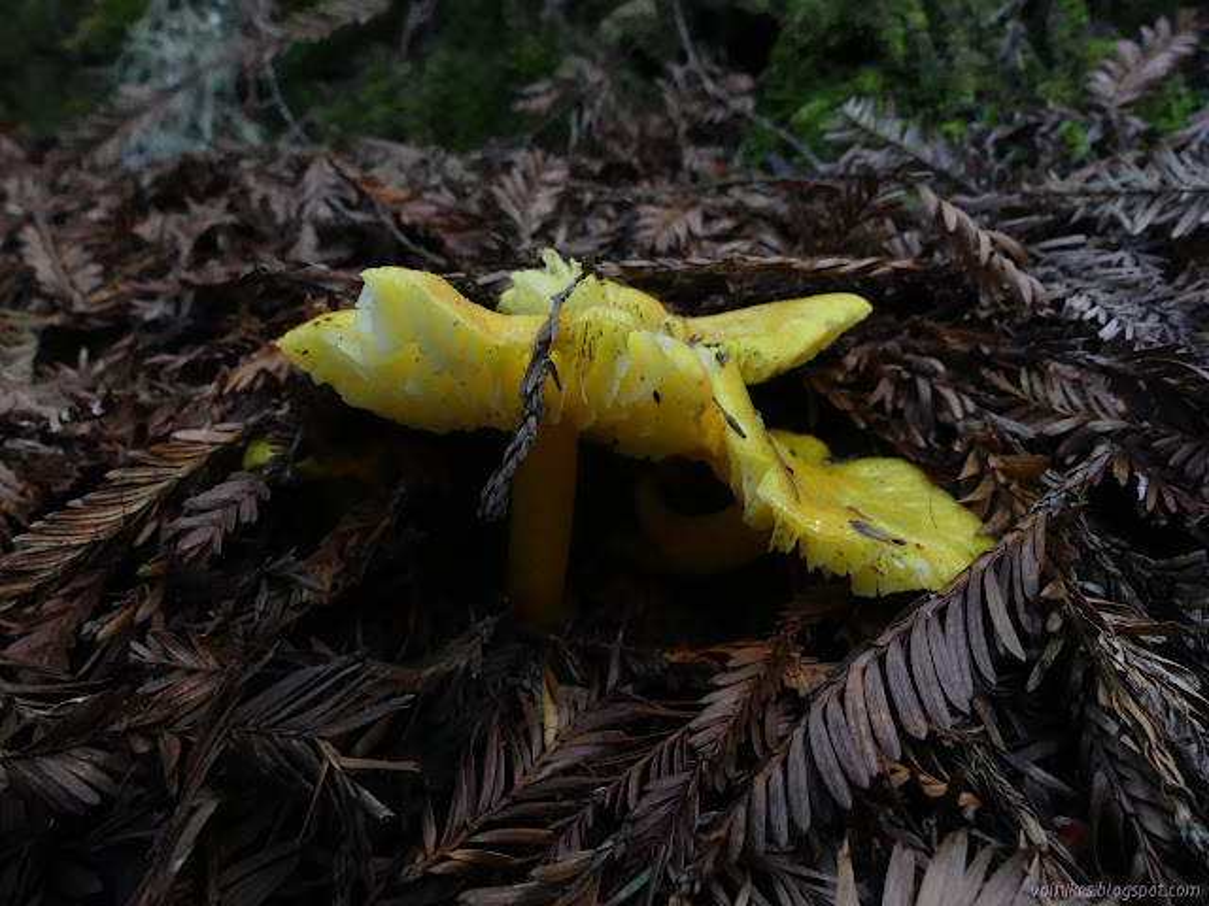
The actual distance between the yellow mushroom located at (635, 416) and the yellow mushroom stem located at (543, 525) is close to 2.0 centimeters.
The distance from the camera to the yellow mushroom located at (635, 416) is 10.3 centimeters.
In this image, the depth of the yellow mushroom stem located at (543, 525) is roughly 11.4 centimeters.
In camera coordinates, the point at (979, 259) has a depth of 11.7 centimeters.
